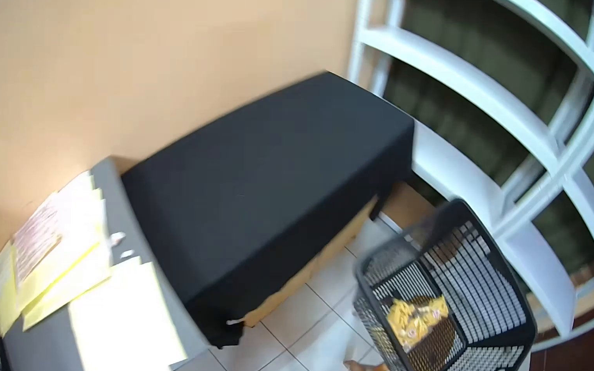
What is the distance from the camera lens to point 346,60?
33.05 inches

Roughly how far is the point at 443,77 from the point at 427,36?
0.987 feet

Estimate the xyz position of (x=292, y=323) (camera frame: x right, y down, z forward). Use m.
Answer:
(-0.013, 0.689, 1.063)

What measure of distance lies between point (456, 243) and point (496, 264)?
6.61 inches

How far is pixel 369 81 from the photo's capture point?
119.6 cm

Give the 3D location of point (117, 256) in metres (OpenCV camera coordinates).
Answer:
(-0.307, 0.122, 0.314)

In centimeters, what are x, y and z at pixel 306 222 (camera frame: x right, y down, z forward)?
(2.2, 8.7, 57.1)

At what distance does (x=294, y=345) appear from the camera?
0.984 metres

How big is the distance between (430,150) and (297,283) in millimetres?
847

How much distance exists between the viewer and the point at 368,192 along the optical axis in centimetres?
74.5

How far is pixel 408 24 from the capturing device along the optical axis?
831 millimetres

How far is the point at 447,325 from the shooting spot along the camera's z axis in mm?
636

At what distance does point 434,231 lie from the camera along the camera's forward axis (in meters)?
0.711

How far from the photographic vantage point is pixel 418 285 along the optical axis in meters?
0.746

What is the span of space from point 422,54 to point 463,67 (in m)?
0.194

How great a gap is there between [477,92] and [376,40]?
46.0 cm

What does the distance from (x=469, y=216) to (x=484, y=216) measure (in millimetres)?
376

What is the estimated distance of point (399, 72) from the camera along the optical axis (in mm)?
1035
